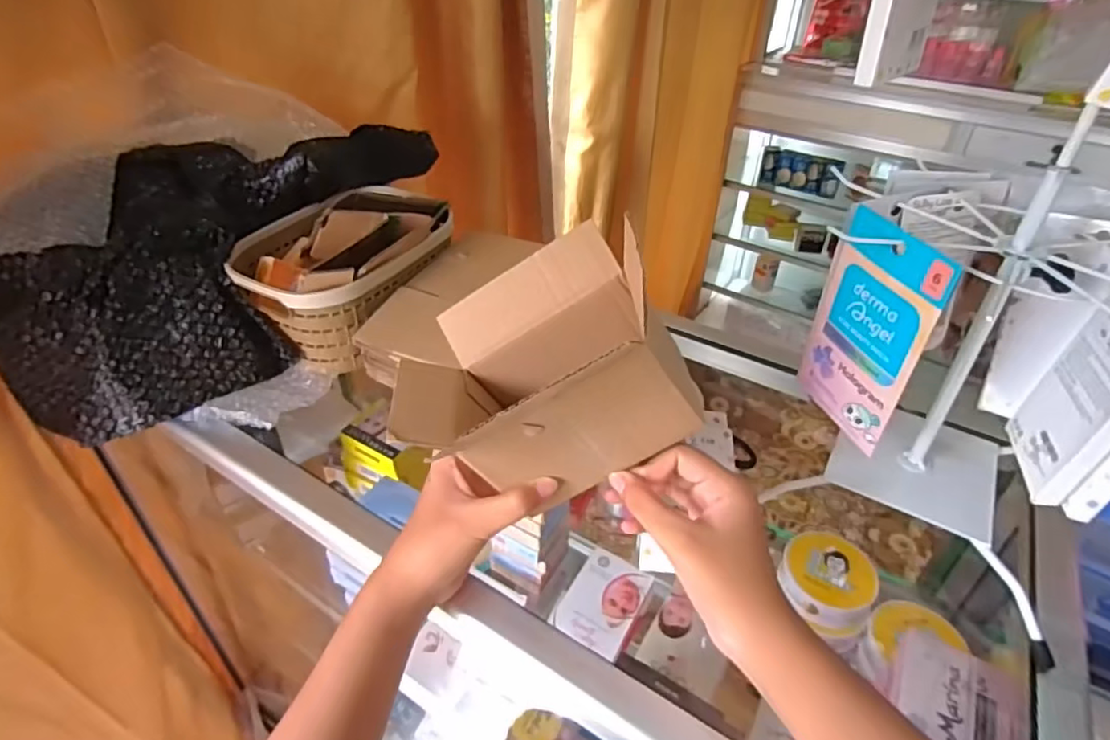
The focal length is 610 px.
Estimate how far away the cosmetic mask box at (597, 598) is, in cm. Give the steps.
Edge pixels: (628, 562), (580, 644)
Actual size ~ 9.5 cm
Size in the image = sqrt((628 - 580)**2 + (644 - 562)**2) = 95 px
Distance from the camera = focal length * actual size / size in the image = 610 * 9.5 / 95 = 61.0 cm
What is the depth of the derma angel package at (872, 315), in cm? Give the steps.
Edge pixels: (917, 236), (824, 413)
Actual size ~ 12.5 cm
Size in the image = sqrt((917 - 824)**2 + (413 - 236)**2) = 200 px
Distance from the camera = focal length * actual size / size in the image = 610 * 12.5 / 200 = 38.1 cm
